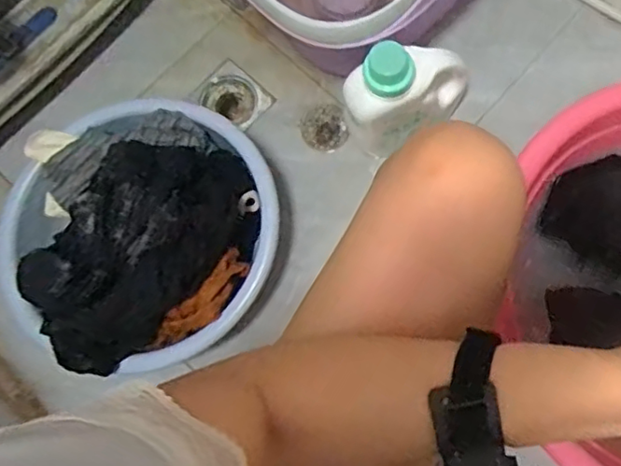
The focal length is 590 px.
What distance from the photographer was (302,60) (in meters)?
0.836

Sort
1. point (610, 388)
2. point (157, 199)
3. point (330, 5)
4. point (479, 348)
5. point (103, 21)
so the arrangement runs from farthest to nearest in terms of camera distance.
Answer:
1. point (103, 21)
2. point (330, 5)
3. point (157, 199)
4. point (479, 348)
5. point (610, 388)

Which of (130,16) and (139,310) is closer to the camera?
(139,310)

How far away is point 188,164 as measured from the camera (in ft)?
2.272

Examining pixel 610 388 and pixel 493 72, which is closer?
pixel 610 388

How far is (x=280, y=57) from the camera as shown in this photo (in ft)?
2.783

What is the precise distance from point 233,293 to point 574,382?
466mm

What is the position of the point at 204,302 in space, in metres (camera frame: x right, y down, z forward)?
(-0.109, 0.070, 0.696)

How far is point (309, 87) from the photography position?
2.714 feet

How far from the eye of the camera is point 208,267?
715 mm

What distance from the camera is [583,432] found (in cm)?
30.3

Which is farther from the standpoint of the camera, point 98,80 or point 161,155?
point 98,80

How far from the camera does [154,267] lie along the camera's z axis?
676 millimetres

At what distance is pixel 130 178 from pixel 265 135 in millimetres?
235

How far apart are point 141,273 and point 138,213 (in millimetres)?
68

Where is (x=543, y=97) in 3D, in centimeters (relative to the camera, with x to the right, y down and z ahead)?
(32.9, -19.0, 77.6)

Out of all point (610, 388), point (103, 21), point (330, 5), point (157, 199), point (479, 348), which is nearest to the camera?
point (610, 388)

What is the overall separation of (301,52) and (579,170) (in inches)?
16.59

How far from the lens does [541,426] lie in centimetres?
30.7

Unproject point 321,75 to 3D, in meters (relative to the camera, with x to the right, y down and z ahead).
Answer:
(0.017, -0.226, 0.829)

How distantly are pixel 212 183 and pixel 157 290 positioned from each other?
0.128 meters

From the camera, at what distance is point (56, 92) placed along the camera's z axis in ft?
2.784

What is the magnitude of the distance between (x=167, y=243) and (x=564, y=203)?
45.3cm
